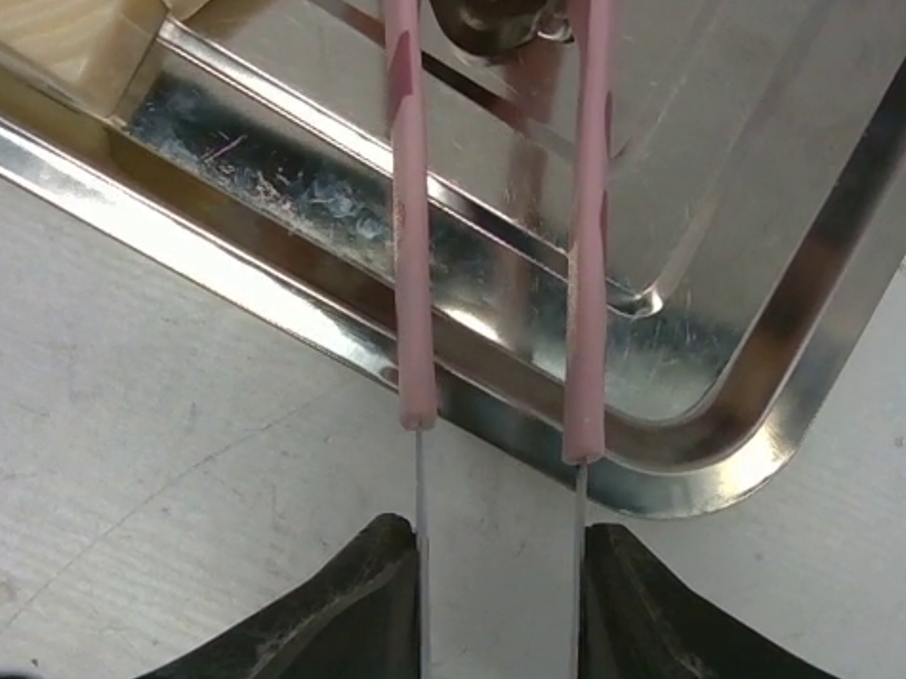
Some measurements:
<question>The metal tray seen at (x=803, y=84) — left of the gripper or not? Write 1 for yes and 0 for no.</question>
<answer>0</answer>
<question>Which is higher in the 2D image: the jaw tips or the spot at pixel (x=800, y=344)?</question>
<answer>the spot at pixel (x=800, y=344)</answer>
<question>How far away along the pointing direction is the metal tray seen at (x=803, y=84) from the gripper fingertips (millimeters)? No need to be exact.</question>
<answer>105</answer>
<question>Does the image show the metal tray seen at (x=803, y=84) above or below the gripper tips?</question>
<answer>above</answer>
